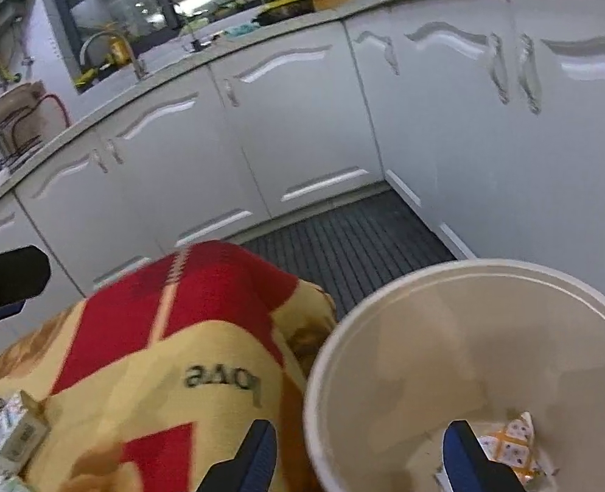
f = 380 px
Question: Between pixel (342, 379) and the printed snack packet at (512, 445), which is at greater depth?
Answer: printed snack packet at (512, 445)

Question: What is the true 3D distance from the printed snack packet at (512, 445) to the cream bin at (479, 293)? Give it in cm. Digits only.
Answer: 19.7

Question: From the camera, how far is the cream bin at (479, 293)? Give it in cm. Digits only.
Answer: 32.4

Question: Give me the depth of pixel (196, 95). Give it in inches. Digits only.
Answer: 47.6

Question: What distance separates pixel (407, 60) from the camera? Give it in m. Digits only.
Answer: 0.777

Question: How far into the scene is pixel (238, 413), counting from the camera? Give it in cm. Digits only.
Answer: 20.1

